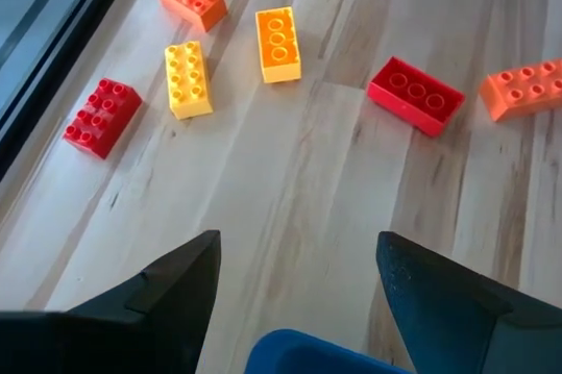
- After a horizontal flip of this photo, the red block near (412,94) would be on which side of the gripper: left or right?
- left
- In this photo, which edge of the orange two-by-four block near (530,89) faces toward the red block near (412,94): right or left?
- left
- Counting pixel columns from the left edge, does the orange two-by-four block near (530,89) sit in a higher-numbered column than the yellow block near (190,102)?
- yes
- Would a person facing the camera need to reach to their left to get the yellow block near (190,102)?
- no
